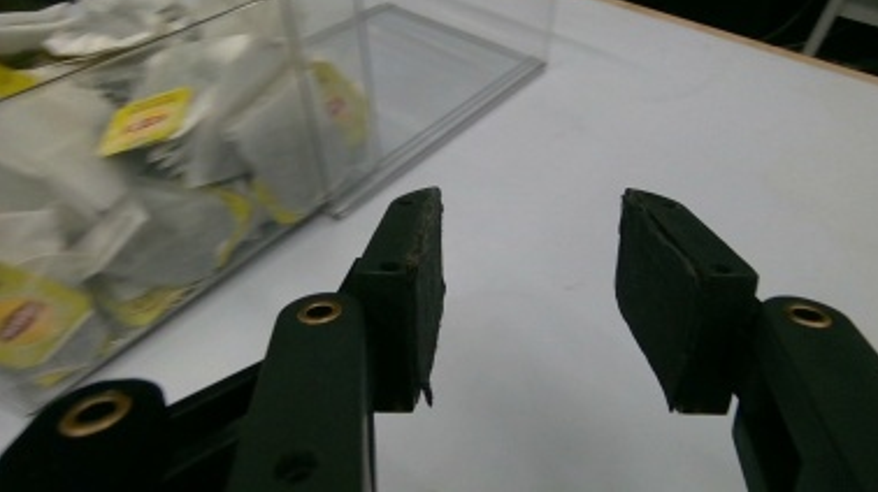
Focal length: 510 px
**Question:** To drag the yellow tag at <147, 121> toward the middle of the image, which side of it do you hold, right or left?
**Answer:** right

**Question:** A hand reaching in from which edge of the photo is less likely to knock the yellow tag at <147, 121>, left or right?
**Answer:** right

